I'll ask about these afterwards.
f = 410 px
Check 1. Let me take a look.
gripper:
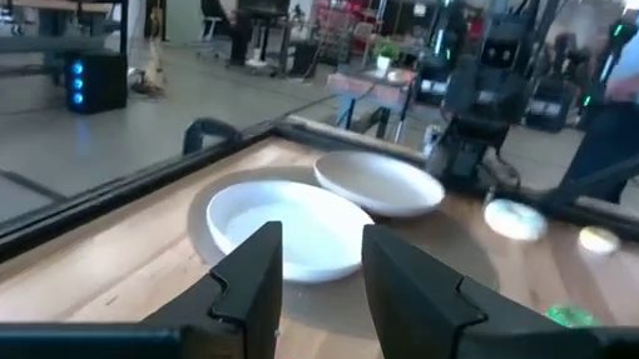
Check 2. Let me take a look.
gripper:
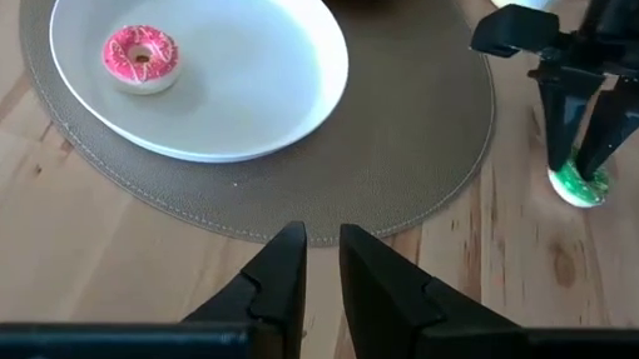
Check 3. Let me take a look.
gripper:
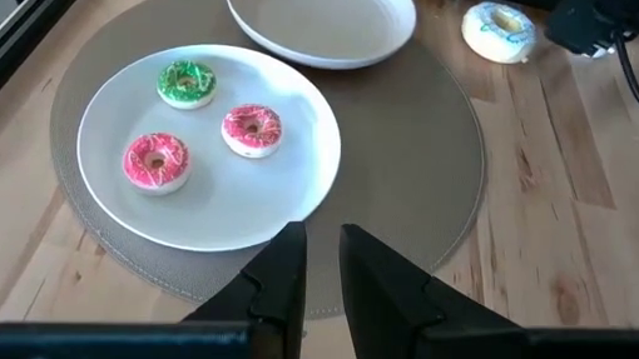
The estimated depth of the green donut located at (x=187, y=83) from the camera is 341 millimetres.
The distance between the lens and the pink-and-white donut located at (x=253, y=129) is 333 millimetres.
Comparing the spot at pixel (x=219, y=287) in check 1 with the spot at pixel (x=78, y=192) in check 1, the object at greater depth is the spot at pixel (x=78, y=192) in check 1.
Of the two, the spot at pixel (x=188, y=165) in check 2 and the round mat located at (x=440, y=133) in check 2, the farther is the round mat located at (x=440, y=133) in check 2.
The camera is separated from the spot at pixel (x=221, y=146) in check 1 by 693 millimetres.
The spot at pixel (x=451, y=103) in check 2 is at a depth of 354 millimetres.
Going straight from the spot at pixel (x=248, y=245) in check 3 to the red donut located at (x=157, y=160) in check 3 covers 100 millimetres.
